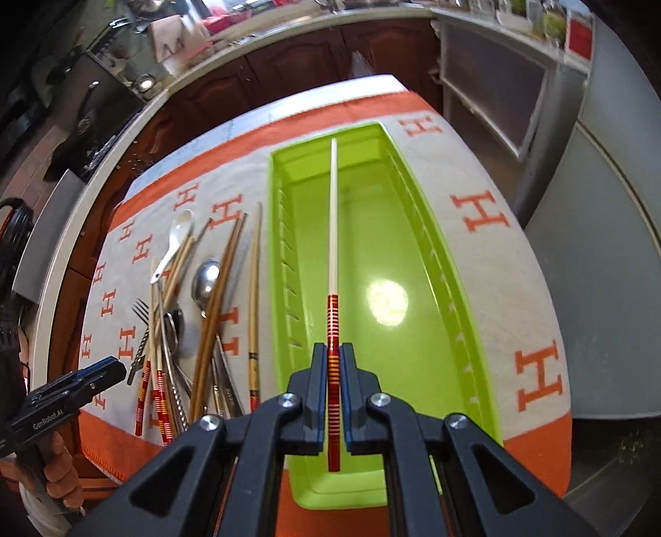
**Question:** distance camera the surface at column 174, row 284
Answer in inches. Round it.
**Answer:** 10 in, roughly.

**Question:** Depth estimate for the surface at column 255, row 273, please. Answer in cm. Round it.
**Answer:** 23 cm, roughly.

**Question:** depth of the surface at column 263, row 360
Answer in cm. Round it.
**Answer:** 20 cm or so.

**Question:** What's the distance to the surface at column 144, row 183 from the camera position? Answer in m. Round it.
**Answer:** 0.43 m from the camera.

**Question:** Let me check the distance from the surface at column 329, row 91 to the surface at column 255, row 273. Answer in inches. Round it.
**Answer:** The distance is about 15 in.

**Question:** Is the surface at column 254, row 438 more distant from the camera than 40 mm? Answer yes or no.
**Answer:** yes

